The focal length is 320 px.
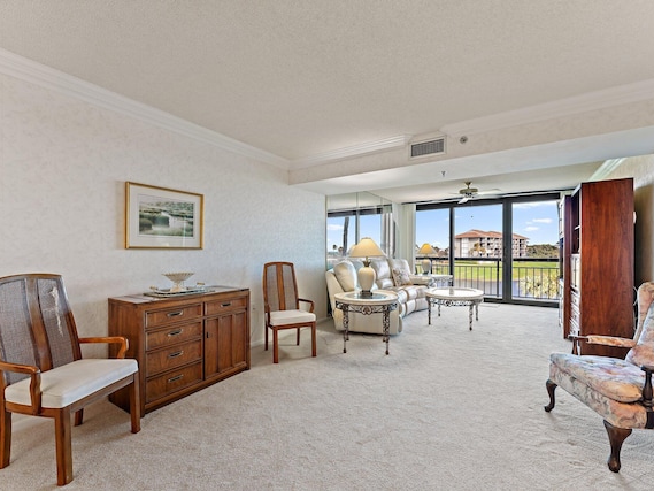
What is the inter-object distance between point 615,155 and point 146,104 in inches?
178

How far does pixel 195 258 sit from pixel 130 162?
111 cm

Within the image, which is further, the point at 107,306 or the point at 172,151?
the point at 172,151

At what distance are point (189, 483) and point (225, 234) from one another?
2.57 meters

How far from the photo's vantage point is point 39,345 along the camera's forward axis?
2.09 m

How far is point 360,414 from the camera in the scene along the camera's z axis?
2423 mm

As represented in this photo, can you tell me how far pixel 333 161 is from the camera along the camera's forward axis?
431 centimetres

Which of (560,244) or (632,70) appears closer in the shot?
(632,70)

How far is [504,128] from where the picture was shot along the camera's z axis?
10.3 feet

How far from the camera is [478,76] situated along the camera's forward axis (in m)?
2.43

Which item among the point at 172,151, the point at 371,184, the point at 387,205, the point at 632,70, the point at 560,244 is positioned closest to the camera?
the point at 632,70

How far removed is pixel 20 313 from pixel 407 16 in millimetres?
2939

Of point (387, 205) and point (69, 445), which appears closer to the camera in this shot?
point (69, 445)

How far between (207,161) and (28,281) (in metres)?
1.99

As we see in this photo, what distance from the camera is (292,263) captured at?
451 centimetres

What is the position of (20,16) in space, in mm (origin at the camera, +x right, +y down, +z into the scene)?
(-1726, -1288, 1817)

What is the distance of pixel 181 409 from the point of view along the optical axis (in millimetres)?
2519

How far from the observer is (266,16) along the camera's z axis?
1.82 m

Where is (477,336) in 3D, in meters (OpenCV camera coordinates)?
(2.14, 1.29, 4.60)

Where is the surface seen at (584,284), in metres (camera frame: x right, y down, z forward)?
(2.93, 0.44, 3.69)

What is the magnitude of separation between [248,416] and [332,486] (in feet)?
3.07

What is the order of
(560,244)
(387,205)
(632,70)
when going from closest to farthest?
1. (632,70)
2. (560,244)
3. (387,205)

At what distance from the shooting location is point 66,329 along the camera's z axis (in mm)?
2262
